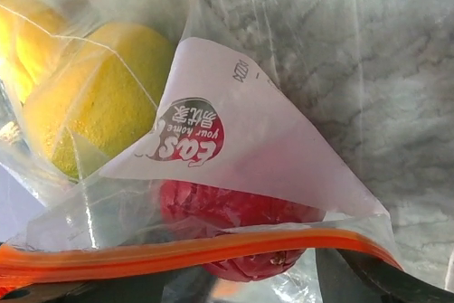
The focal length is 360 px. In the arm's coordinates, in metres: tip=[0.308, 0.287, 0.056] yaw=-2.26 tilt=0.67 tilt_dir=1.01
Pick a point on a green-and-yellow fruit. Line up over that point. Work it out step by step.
Green-and-yellow fruit: at (95, 107)
Spot straight below the gripper: (298, 167)
Error right in the image ≈ -0.065 m
Error up in the image ≈ 0.037 m
Image right, in the arm's axes = (cos(yaw), sin(yaw)) = (cos(-2.26), sin(-2.26)) = (-0.636, -0.772)
Image up, in the arm's axes = (-sin(yaw), cos(yaw)) = (0.772, -0.636)
Move = error right * image right + error up * image up = -0.065 * (-0.636, -0.772) + 0.037 * (0.772, -0.636) = (0.070, 0.027) m
Target = tip + move = (0.308, 0.287) + (0.070, 0.027) = (0.378, 0.314) m
Distance to move = sqrt(0.070^2 + 0.027^2) = 0.075 m
Lined up before moving (within 0.02 m)? 0.075 >= 0.02, so no
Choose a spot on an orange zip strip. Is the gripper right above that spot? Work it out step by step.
Orange zip strip: at (105, 264)
Spot straight below the gripper: (298, 167)
Error right in the image ≈ -0.005 m
Error up in the image ≈ 0.044 m (as if seen from straight overhead; perspective puts the point's pixel below the landing spot)
Image right, in the arm's axes = (cos(yaw), sin(yaw)) = (cos(-2.26), sin(-2.26)) = (-0.636, -0.772)
Image up, in the arm's axes = (-sin(yaw), cos(yaw)) = (0.772, -0.636)
Move = error right * image right + error up * image up = -0.005 * (-0.636, -0.772) + 0.044 * (0.772, -0.636) = (0.037, -0.024) m
Target = tip + move = (0.308, 0.287) + (0.037, -0.024) = (0.345, 0.263) m
Distance to move = sqrt(0.037^2 + (-0.024)^2) = 0.044 m
Lined up (within 0.02 m)? 0.044 >= 0.02, so no
